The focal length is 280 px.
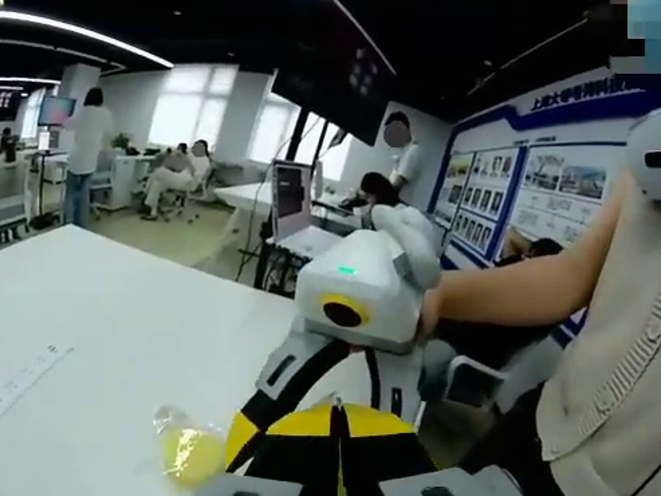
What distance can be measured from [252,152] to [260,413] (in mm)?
4847

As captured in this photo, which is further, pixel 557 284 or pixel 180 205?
pixel 180 205

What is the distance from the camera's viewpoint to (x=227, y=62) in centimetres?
409.4

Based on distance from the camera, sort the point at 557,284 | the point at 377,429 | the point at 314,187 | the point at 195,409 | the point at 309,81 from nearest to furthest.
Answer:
the point at 377,429
the point at 557,284
the point at 195,409
the point at 309,81
the point at 314,187

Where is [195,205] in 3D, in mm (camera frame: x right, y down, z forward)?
(-2172, -710, 4183)

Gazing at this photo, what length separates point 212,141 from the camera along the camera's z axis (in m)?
4.403

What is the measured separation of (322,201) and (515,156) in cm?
185.7

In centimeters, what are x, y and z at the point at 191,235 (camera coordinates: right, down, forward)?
(-167.3, -17.9, 313.2)

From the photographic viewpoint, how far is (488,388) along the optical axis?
931 mm

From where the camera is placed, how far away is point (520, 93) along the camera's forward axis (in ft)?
6.798

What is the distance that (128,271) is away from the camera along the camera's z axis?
625 millimetres

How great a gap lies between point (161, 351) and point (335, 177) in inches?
173.56

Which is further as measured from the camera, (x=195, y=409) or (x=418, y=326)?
(x=195, y=409)

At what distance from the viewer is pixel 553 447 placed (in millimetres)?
145

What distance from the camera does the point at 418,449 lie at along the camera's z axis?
61 millimetres

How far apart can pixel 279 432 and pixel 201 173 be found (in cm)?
398.6

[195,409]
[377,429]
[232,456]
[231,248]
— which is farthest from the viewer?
[231,248]

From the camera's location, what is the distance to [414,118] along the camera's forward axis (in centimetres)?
417.8

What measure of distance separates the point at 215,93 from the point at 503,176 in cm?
463.9

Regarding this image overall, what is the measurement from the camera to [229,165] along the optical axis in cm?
442.3

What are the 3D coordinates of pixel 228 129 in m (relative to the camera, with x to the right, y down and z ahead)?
(-1.749, -2.066, 4.387)

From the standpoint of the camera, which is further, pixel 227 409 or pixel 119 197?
pixel 119 197

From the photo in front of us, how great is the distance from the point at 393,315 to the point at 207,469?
0.285 meters
